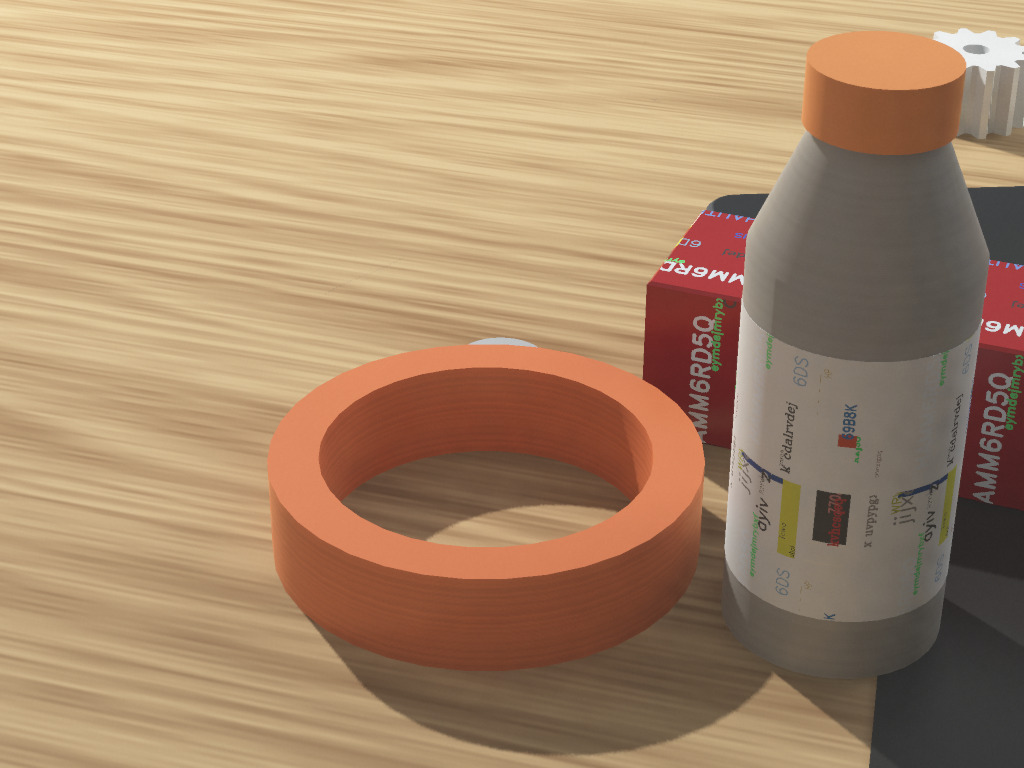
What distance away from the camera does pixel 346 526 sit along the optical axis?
44.8cm

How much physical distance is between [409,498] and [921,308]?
0.15m

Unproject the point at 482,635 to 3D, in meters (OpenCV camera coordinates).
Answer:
(-0.006, 0.053, 0.440)

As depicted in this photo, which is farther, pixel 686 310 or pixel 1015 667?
pixel 686 310

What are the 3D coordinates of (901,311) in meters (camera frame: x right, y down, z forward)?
(0.074, -0.014, 0.397)

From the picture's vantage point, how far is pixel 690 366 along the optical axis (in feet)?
1.68

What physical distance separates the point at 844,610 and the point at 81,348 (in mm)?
233

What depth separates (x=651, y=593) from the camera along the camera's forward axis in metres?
0.45

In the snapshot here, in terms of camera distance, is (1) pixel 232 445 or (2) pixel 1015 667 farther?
(1) pixel 232 445

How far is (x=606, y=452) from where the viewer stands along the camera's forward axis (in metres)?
0.50

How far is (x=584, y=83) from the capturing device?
0.72m

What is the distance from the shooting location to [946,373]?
1.342ft

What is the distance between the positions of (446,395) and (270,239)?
13.1 cm

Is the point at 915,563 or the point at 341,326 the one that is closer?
the point at 915,563

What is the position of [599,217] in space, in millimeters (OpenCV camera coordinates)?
(27, -50, 634)

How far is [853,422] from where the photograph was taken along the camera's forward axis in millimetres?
410

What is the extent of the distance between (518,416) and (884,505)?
12.0cm

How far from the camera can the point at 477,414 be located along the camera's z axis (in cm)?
51.4

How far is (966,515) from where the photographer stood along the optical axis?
1.623ft

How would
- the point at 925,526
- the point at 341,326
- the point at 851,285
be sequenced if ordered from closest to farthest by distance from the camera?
1. the point at 851,285
2. the point at 925,526
3. the point at 341,326

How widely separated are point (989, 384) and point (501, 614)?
0.13 meters

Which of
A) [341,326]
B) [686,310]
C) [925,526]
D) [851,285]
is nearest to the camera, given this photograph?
[851,285]

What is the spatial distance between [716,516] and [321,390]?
9.8 cm
